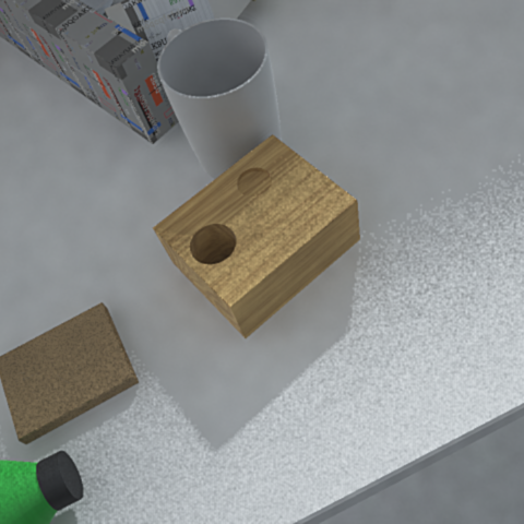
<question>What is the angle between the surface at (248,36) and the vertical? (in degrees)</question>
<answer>Around 0°</answer>
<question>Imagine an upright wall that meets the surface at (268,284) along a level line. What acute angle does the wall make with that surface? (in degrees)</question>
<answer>Around 1°</answer>
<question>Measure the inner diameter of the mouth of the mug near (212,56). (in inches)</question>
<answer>Around 3 inches</answer>
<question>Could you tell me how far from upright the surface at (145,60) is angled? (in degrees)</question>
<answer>Around 0°</answer>
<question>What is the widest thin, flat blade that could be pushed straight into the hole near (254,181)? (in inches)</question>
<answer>Around 1 inch</answer>
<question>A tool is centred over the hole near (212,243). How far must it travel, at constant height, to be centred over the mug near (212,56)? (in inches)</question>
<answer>Around 5 inches</answer>
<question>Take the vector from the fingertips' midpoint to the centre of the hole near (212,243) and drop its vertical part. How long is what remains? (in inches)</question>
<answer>Around 8 inches</answer>
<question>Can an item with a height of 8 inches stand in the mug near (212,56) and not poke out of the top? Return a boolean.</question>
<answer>False</answer>
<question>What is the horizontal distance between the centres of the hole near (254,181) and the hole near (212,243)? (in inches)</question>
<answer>Around 2 inches</answer>
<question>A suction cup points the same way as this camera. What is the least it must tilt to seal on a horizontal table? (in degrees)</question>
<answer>Around 32°</answer>
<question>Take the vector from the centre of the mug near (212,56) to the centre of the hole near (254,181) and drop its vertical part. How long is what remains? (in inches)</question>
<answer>Around 3 inches</answer>
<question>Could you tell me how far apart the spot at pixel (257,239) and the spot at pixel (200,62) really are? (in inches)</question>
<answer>Around 6 inches</answer>
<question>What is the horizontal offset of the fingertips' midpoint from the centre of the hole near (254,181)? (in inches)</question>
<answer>Around 9 inches</answer>
